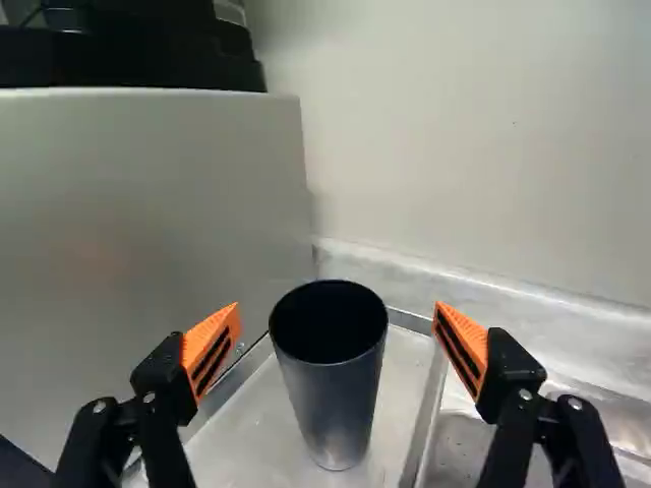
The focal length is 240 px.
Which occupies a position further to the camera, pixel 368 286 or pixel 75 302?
pixel 368 286

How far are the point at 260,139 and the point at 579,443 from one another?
12.39 inches

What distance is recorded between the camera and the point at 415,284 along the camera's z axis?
38.8 cm

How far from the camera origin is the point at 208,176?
0.727 ft

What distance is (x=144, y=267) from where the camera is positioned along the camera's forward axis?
19.2 cm

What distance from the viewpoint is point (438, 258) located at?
1.247 feet

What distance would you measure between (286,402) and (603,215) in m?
0.424

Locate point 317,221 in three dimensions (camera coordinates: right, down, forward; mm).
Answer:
(-32, -63, 463)

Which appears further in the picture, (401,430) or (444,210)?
(444,210)

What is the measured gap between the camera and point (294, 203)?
13.20 inches

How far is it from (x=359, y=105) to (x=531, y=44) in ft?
0.633

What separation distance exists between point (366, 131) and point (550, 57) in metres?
0.206

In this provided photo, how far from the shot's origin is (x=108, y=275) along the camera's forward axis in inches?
6.80

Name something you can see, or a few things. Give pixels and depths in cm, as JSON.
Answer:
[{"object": "metal tray", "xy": [248, 431], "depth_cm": 26.6}]

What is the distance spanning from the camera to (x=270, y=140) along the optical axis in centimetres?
27.7

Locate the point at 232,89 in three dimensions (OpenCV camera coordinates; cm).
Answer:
(-10.8, -17.5, 25.6)

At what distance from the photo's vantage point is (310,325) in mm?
222

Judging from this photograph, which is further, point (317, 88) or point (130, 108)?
point (317, 88)
